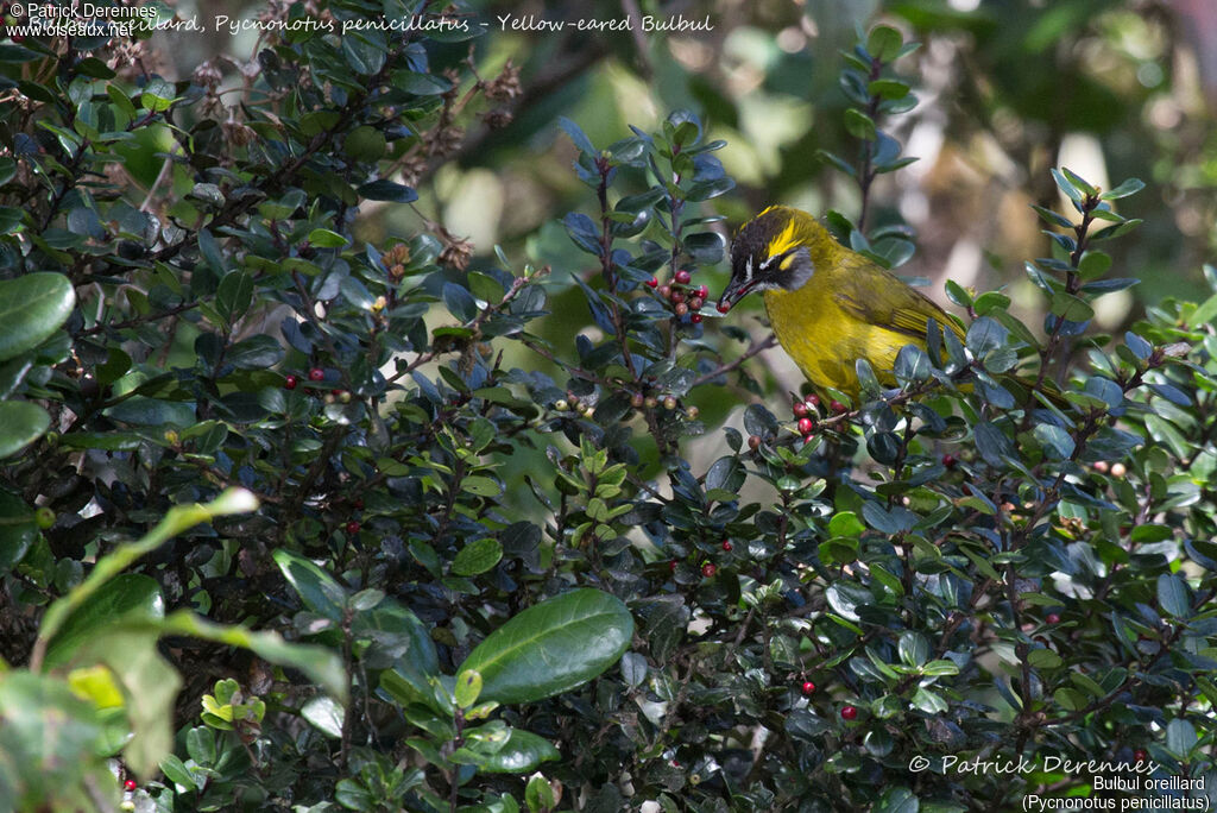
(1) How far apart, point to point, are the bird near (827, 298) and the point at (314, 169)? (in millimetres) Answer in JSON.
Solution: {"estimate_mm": 365}
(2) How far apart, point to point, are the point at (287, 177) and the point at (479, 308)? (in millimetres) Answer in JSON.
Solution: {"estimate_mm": 78}
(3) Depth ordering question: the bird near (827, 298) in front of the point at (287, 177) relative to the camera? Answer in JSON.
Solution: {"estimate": false}
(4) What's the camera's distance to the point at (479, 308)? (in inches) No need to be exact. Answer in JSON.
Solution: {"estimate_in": 22}
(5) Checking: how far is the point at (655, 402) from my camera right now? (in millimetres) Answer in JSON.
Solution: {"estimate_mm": 565}
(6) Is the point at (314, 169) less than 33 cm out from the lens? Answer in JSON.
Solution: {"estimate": false}
